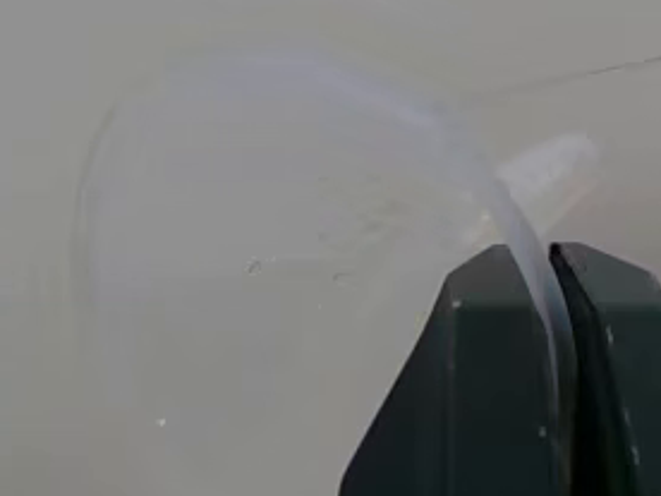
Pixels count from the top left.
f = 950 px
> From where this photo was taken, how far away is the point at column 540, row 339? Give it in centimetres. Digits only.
7.1
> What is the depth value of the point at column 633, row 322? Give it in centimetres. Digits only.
7.2
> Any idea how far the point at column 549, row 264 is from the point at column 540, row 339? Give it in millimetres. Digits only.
13
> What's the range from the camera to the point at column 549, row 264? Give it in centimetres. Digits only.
8.3
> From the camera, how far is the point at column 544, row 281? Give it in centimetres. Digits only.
8.6
